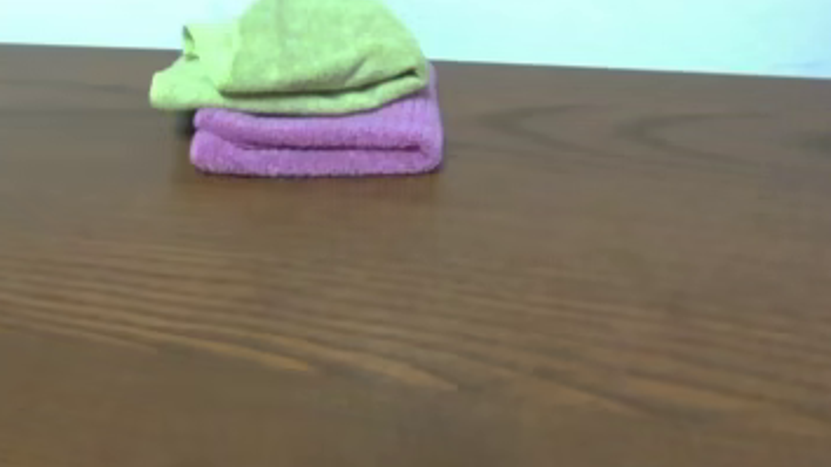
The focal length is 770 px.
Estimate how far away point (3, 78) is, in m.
0.63
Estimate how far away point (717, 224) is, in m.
0.41
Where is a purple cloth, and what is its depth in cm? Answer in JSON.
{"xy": [383, 141], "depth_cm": 45.7}
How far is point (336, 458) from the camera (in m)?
0.30
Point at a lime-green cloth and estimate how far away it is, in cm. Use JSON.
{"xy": [315, 55], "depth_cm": 47.1}
